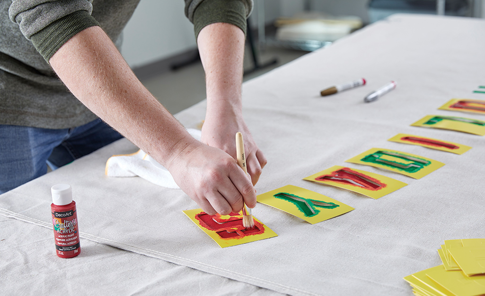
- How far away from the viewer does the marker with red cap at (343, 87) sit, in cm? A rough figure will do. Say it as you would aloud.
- One hundred sixty-two centimetres
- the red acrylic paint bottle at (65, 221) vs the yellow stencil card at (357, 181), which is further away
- The yellow stencil card
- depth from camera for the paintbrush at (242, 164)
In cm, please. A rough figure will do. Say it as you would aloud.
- One hundred five centimetres
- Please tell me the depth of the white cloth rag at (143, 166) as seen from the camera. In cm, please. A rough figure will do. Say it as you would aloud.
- One hundred twenty-two centimetres
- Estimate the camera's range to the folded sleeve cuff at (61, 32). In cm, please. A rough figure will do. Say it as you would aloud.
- One hundred seven centimetres
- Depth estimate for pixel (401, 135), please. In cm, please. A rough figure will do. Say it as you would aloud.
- One hundred thirty-five centimetres
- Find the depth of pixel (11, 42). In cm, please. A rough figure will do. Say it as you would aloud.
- One hundred twenty-four centimetres
